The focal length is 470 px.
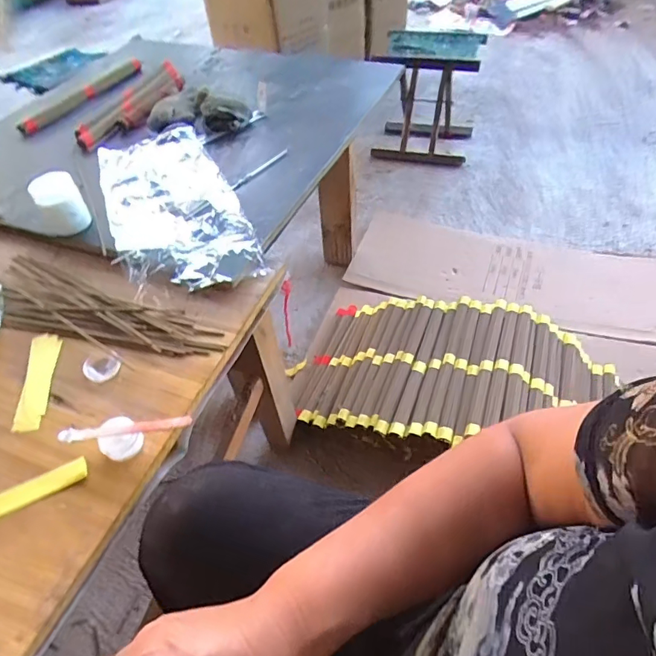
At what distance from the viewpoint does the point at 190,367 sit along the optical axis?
1.690ft

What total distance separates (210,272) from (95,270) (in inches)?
6.71

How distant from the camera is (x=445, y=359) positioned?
82.2 centimetres

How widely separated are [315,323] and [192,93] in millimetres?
558

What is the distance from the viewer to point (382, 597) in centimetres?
25.7

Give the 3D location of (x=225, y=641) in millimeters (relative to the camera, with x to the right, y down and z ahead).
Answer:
(-50, 154, 226)

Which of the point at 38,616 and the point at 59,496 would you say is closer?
the point at 38,616

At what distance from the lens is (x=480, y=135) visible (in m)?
1.661

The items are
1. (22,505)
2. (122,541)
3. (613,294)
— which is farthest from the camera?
(613,294)

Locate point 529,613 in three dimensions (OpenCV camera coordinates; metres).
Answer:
(0.085, 0.121, 0.197)

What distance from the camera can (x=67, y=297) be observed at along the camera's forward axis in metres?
0.591

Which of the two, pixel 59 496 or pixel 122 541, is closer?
pixel 59 496

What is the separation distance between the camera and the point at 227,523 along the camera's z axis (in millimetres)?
381

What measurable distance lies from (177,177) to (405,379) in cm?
49.2

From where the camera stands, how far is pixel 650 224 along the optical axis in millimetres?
1250

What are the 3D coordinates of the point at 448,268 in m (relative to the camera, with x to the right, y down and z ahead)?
(0.304, -0.148, 1.208)

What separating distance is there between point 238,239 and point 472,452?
0.425 metres

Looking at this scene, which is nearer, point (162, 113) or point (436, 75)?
point (162, 113)

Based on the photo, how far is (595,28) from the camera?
86.22 inches

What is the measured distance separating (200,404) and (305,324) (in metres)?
0.681

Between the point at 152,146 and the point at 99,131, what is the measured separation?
0.144 metres

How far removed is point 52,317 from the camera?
56.2 centimetres

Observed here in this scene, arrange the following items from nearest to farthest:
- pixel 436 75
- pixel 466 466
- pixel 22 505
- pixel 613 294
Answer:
pixel 466 466 < pixel 22 505 < pixel 613 294 < pixel 436 75
